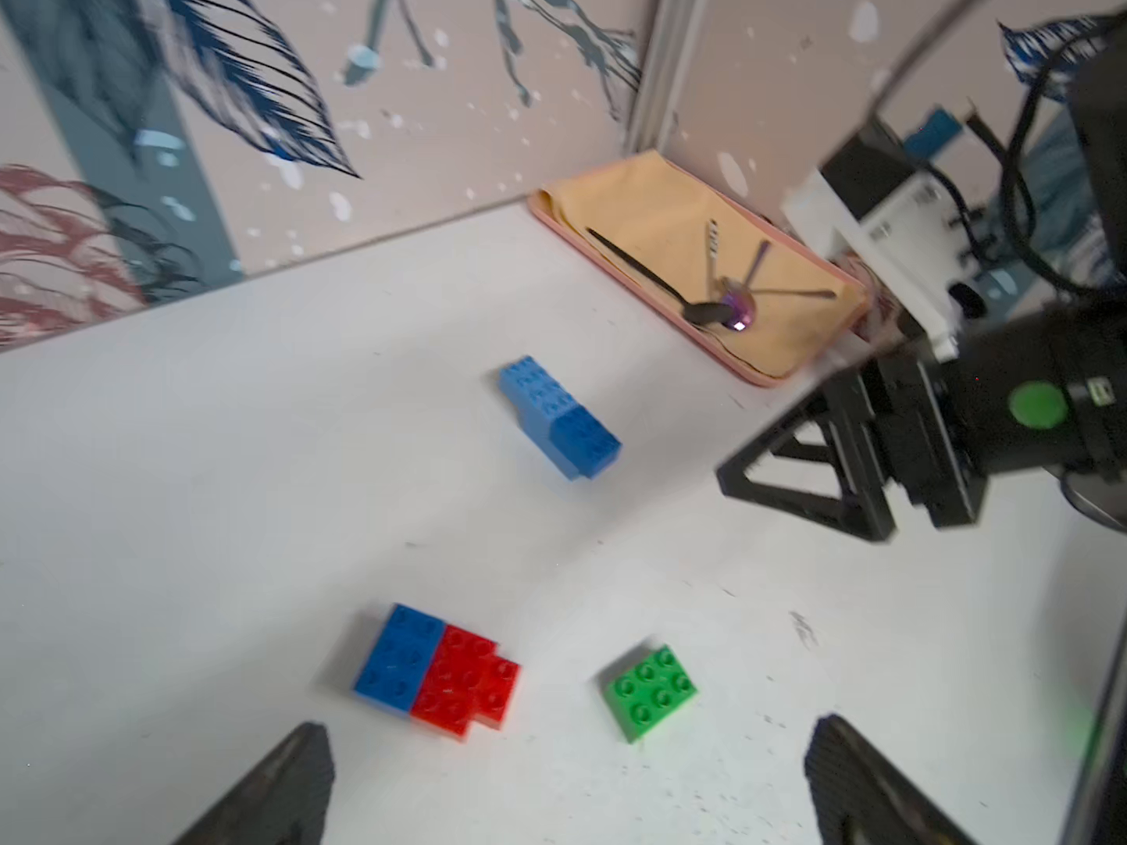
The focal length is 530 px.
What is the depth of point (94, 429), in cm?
38.0
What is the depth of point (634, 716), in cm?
30.7
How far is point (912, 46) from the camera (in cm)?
53.4
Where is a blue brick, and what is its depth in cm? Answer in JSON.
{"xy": [397, 664], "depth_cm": 28.6}
